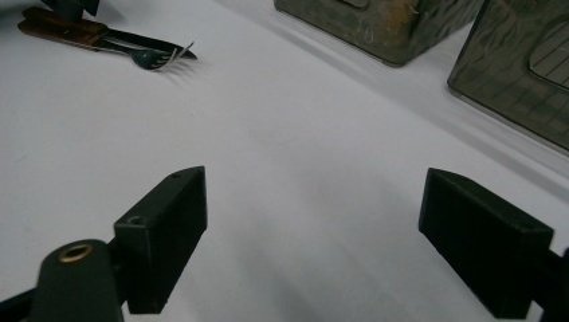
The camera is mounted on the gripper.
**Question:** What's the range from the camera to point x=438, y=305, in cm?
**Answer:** I'd say 11.5 cm.

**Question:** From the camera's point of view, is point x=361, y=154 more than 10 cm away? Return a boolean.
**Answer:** True

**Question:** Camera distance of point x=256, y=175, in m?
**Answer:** 0.162 m or so.

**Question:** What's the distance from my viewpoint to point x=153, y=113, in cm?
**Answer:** 20.1 cm or so.

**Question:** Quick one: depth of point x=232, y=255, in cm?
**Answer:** Approximately 13.4 cm.

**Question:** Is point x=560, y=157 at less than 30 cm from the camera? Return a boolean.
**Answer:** True

